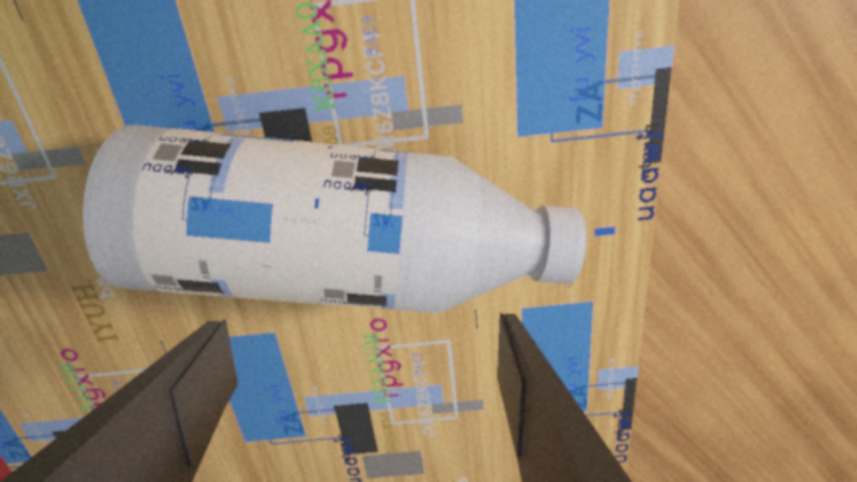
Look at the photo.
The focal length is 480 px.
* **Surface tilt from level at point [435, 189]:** 55°
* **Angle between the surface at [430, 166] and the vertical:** 13°
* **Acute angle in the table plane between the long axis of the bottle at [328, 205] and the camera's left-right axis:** 6°
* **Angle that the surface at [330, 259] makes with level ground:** 4°
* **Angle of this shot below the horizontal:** 64°
